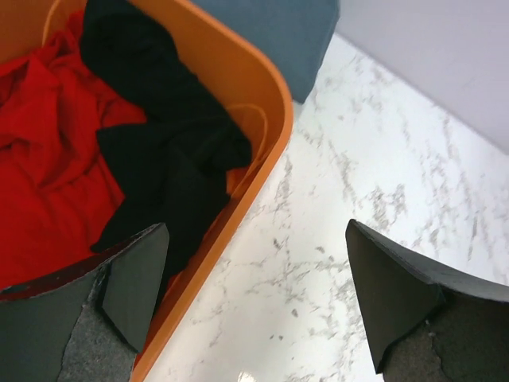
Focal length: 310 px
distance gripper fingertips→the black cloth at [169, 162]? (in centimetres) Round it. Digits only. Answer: 19
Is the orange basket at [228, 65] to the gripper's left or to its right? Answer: left
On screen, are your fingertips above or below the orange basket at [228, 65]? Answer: below
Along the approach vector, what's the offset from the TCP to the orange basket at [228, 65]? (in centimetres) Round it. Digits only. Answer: 22
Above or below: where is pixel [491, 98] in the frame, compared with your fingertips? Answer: above
